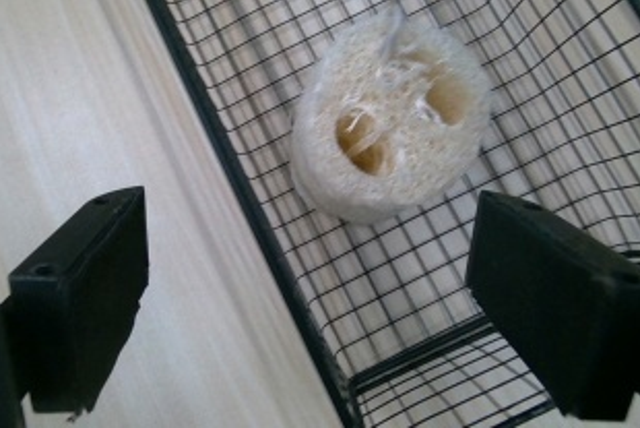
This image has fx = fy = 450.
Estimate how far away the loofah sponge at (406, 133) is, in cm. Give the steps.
Physical size ≈ 5.7 cm
Edges: (311, 85), (470, 165)
Apparent size = √((470 - 311)² + (165 - 85)²) = 178 px
Distance = focal length × physical size / apparent size = 450 × 5.7 / 178 = 14.4 cm
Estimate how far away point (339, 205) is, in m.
0.150
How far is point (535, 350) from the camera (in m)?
0.077
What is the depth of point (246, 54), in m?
0.234
